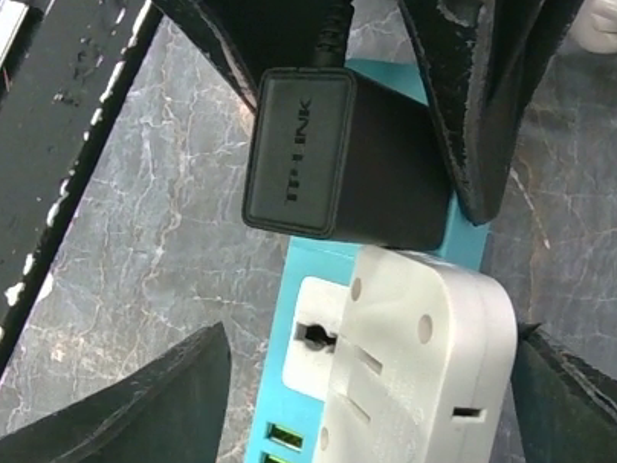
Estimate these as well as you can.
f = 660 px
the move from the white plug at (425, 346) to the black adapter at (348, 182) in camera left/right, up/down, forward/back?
16 millimeters to the left, 33 millimeters up and 3 millimeters back.
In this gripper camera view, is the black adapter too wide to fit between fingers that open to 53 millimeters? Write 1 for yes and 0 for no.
0
